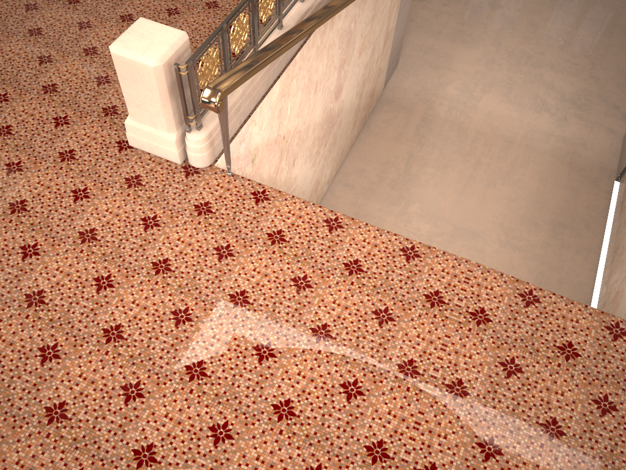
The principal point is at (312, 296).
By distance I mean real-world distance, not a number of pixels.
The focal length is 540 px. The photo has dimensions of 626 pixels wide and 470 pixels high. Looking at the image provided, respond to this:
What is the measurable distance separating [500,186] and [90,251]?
640cm

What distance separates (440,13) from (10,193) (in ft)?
30.4

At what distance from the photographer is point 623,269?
666 centimetres

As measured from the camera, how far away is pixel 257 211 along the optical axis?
3783 mm

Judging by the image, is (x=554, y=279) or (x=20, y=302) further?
(x=554, y=279)

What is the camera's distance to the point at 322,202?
25.4 ft

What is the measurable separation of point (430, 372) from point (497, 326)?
567 mm

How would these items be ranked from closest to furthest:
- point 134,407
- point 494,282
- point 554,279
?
point 134,407 < point 494,282 < point 554,279

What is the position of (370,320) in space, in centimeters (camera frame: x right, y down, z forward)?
(36, 15, 338)

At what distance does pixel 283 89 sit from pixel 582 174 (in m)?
5.69

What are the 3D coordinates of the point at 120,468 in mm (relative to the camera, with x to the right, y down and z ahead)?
(-1016, 905, 2845)

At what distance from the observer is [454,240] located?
24.6ft

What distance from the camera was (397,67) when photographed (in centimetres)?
941

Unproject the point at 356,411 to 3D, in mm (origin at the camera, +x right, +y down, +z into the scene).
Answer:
(246, 654, 3074)

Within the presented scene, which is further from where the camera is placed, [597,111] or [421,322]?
[597,111]

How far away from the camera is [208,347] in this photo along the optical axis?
10.6 ft

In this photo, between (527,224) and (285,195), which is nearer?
(285,195)

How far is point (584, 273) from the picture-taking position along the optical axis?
735cm

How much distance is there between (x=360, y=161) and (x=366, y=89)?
1036 millimetres

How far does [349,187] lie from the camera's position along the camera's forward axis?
312 inches

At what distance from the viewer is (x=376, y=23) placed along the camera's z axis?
270 inches

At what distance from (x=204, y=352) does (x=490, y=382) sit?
5.62 feet

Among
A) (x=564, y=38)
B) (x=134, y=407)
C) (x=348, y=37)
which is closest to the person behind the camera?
(x=134, y=407)
